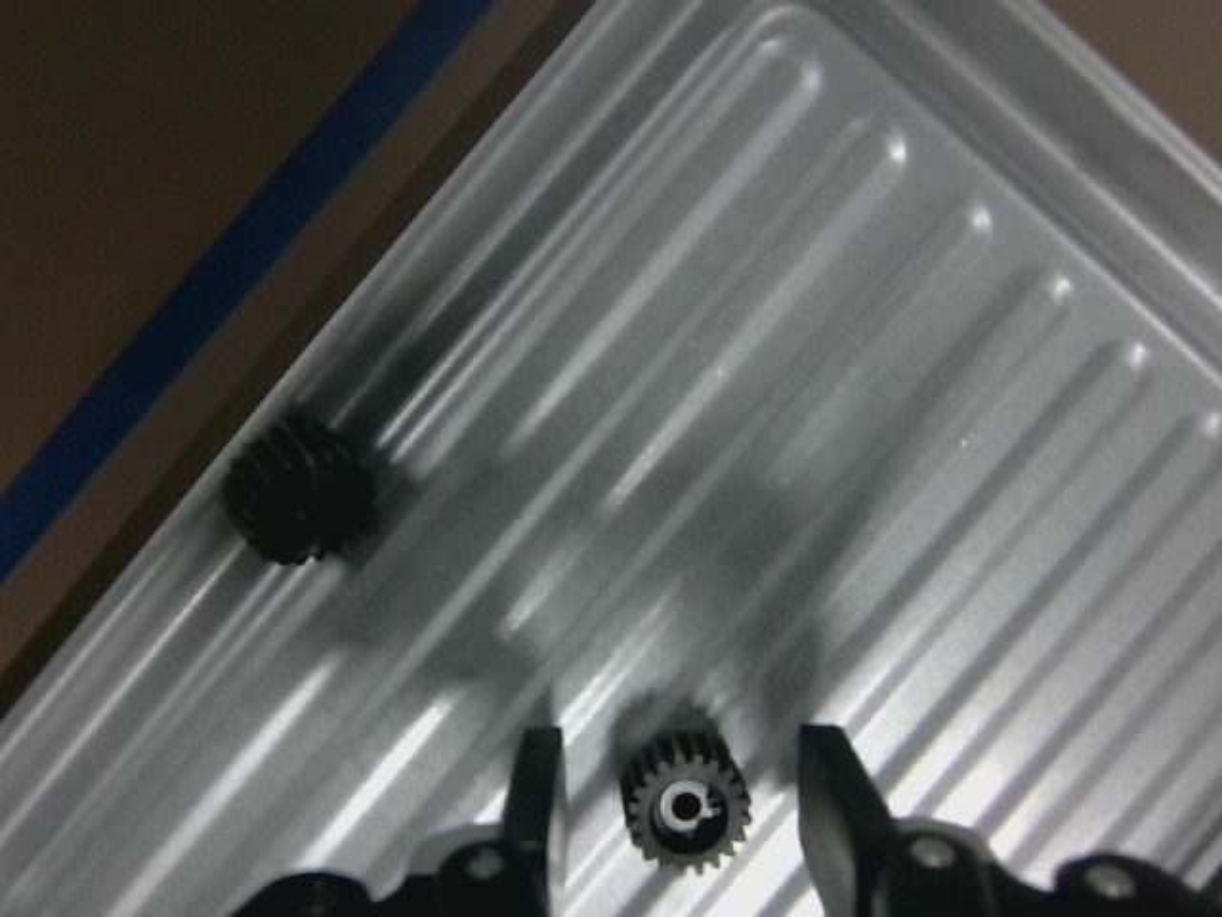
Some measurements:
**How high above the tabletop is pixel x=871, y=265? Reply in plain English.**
It's 0.000 m up.

